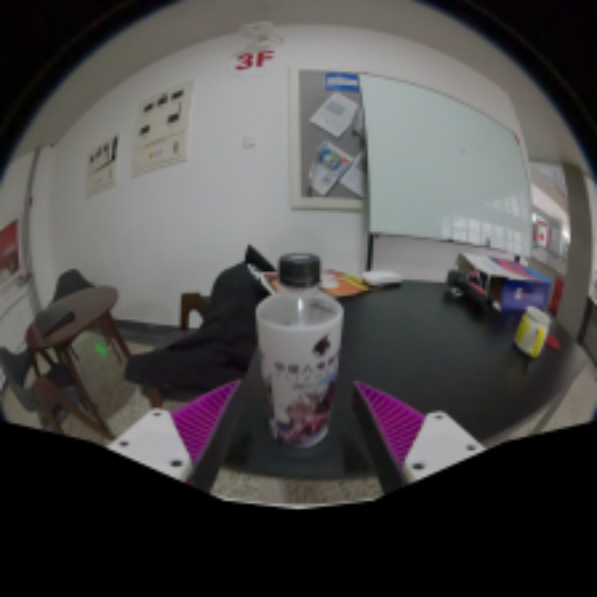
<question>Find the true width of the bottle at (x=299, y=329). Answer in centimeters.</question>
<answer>5.4 cm.</answer>
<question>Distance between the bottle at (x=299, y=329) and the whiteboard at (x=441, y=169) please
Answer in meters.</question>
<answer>1.143 m.</answer>
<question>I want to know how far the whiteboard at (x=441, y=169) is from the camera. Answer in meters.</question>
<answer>0.822 m.</answer>
